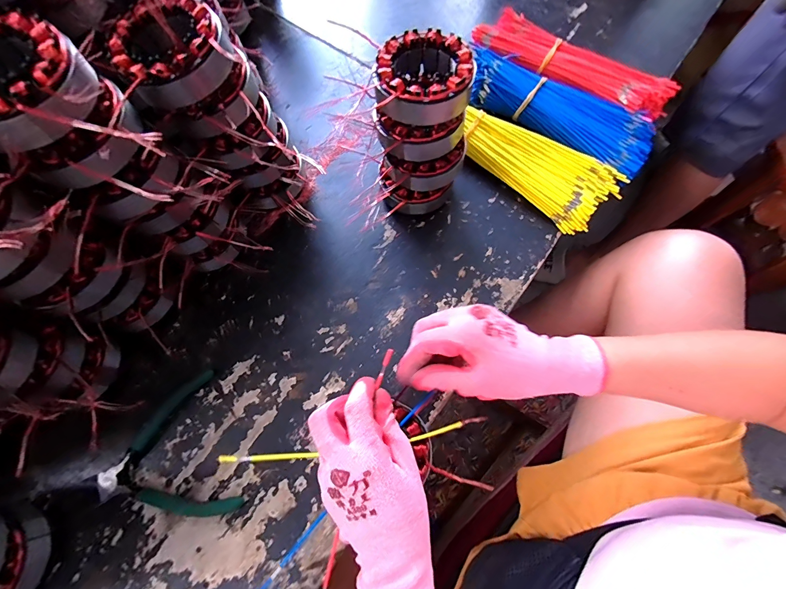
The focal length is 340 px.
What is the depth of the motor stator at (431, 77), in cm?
30.6
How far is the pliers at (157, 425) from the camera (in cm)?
33.1
